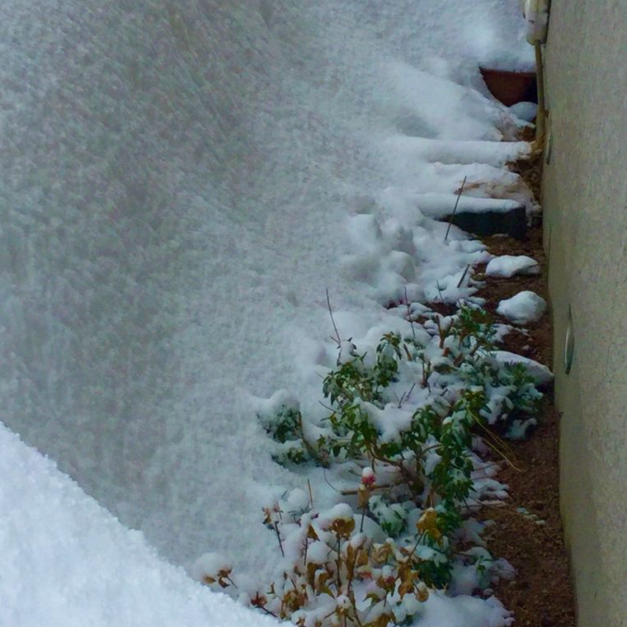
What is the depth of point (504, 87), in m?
4.36
